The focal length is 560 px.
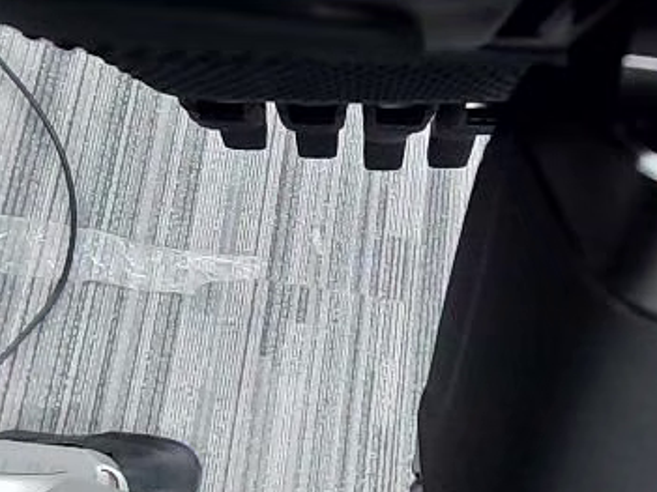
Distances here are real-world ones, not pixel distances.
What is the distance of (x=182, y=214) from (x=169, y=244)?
3.6cm

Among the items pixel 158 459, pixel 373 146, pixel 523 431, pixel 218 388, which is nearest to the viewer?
pixel 523 431

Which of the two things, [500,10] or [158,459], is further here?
[158,459]

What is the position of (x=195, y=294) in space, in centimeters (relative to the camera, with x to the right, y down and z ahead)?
(-14.4, 5.3, 62.1)

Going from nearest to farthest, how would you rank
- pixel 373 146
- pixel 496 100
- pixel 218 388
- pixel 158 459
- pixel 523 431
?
pixel 523 431, pixel 496 100, pixel 373 146, pixel 158 459, pixel 218 388

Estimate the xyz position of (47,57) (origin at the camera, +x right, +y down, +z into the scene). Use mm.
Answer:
(-311, -210, 634)

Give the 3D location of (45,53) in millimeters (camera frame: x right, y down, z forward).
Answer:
(-313, -215, 634)

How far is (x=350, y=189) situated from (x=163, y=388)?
307mm

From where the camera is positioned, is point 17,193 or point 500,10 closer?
point 500,10

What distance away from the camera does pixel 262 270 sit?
0.643m

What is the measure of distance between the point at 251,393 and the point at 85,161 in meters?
0.310

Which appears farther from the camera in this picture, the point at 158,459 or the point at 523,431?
the point at 158,459

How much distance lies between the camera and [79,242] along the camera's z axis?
0.605 m

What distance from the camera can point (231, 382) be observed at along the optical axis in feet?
2.017

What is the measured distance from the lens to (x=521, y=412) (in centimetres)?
4.9

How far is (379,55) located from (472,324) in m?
0.031

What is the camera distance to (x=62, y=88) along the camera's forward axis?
2.067 ft

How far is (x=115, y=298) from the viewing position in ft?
1.978

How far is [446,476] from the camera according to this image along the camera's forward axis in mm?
63

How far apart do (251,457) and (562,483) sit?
1.975 feet

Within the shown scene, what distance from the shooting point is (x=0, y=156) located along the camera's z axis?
1.980ft

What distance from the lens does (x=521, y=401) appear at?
49 mm

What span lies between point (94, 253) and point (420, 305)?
37.2 centimetres
